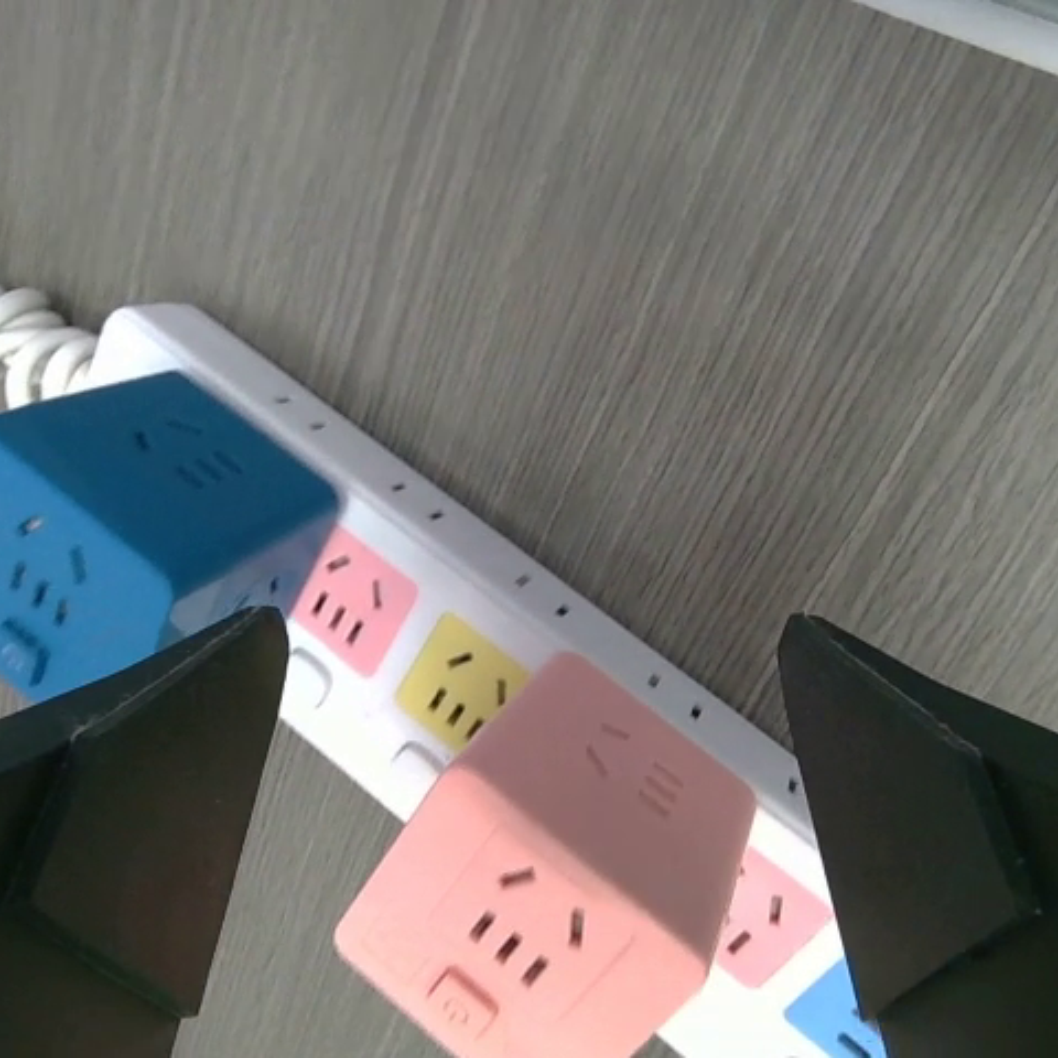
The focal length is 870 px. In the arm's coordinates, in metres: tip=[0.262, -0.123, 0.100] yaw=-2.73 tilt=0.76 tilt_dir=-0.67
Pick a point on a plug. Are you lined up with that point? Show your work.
Plug: at (538, 915)
Going straight down, the gripper lands at: (668, 530)
Error right in the picture ≈ 0.003 m
Error up in the picture ≈ -0.054 m
Picture right, in the arm's axes = (cos(yaw), sin(yaw)) = (cos(-2.73), sin(-2.73)) = (-0.916, -0.400)
Picture up, in the arm's axes = (-sin(yaw), cos(yaw)) = (0.400, -0.916)
Move = error right × picture right + error up × picture up = 0.003 × (-0.916, -0.400) + (-0.054) × (0.400, -0.916) = (-0.024, 0.048) m
Target = tip + move = (0.262, -0.123) + (-0.024, 0.048) = (0.238, -0.075) m
Length of the move = √((-0.024)² + 0.048²) = 0.054 m
Lined up (within 0.02 m)? 0.054 ≥ 0.02, so no
